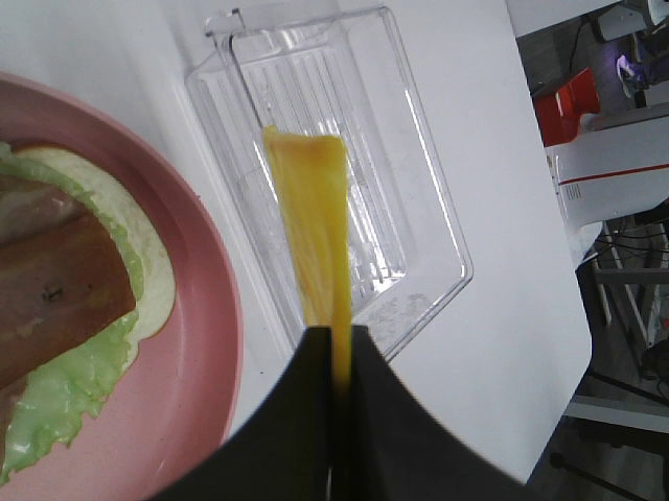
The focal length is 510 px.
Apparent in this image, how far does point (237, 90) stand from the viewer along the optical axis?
0.773 ft

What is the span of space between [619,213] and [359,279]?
5.247 ft

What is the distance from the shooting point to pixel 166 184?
225mm

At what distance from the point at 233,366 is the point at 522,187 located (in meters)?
0.394

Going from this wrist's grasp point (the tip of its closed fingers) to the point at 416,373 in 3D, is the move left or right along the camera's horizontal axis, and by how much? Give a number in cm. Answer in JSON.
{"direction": "right", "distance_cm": 6.3}

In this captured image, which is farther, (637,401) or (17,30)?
(637,401)

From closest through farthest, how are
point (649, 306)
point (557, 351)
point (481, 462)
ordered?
point (481, 462), point (557, 351), point (649, 306)

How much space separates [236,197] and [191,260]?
0.055 metres

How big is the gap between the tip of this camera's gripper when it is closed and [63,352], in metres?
0.119

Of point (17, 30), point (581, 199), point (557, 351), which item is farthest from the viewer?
point (581, 199)

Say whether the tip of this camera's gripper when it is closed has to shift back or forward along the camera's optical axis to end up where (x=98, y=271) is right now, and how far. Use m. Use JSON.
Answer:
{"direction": "forward", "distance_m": 0.075}

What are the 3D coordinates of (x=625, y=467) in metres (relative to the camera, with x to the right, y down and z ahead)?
(1.383, 1.133, 2.454)

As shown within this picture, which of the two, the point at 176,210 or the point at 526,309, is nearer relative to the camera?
the point at 176,210

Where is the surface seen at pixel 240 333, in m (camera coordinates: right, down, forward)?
(-0.043, 0.050, 0.243)

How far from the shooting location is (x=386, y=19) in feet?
1.044

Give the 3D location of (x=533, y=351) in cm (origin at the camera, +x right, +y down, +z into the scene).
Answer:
(20.2, 12.4, 52.2)

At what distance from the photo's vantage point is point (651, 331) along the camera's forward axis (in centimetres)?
273.0

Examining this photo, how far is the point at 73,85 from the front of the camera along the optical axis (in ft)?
0.759

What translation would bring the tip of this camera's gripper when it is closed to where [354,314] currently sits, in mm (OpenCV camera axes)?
(15, 26, 221)

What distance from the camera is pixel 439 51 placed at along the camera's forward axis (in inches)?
17.56

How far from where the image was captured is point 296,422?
0.078 metres

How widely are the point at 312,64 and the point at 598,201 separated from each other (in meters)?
1.637

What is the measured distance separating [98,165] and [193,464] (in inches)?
5.32

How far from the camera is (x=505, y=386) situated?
47.6 cm

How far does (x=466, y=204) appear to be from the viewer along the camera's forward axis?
45.5 centimetres

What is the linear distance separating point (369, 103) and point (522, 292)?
264mm

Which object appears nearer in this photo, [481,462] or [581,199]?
[481,462]
